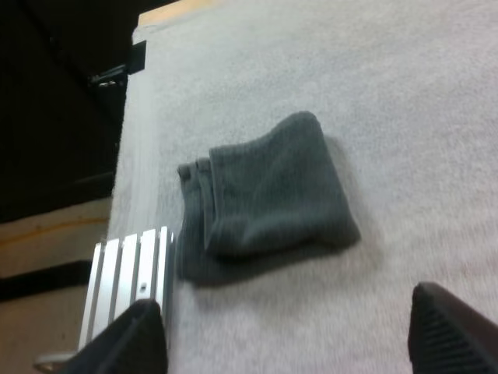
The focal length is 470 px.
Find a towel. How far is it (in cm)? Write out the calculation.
Pixel: (267, 208)
Opposite edges: (180, 232), (336, 175)
Size in pixels = √((336 − 180)² + (232 − 175)²) = 166 px
Actual size ≈ 14.8 cm
Depth = focal length × actual size ÷ size in pixels = 470 × 14.8 ÷ 166 = 41.9 cm
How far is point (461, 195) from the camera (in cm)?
38.3
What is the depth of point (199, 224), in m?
0.423
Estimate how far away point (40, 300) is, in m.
1.309
